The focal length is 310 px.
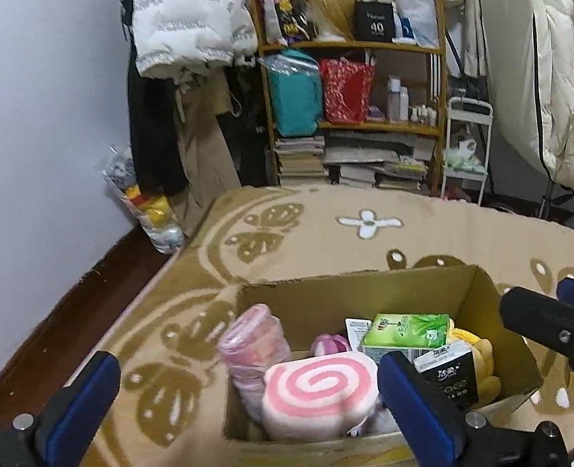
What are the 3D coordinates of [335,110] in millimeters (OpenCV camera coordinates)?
(192, -468, 1114)

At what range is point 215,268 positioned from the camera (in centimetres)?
47.4

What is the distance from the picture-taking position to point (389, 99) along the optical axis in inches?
44.68

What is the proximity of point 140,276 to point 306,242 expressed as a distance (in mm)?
974

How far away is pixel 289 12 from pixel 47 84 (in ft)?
2.88

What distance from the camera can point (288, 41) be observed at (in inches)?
39.27

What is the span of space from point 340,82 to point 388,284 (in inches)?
38.96

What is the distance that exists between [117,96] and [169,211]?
54.6 centimetres

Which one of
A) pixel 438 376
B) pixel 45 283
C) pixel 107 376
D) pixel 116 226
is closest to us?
pixel 107 376

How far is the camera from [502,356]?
217mm

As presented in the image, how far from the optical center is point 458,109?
968mm

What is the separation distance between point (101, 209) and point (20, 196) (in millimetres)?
377

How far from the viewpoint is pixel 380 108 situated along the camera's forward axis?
4.035 ft

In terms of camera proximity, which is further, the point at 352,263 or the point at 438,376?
the point at 352,263

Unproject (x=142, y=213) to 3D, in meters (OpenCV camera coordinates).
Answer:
(-0.569, -0.090, 1.139)

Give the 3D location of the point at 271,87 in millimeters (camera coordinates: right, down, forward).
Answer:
(-45, -543, 1071)

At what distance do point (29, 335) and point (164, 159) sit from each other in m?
0.81

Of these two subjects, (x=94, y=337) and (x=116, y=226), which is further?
(x=116, y=226)

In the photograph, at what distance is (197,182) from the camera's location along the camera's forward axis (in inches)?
46.50

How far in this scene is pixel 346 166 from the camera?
4.058 ft

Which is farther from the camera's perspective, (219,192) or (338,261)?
(219,192)

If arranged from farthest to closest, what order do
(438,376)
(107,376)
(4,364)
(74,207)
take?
(74,207) → (4,364) → (438,376) → (107,376)

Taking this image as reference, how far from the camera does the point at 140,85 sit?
896 millimetres
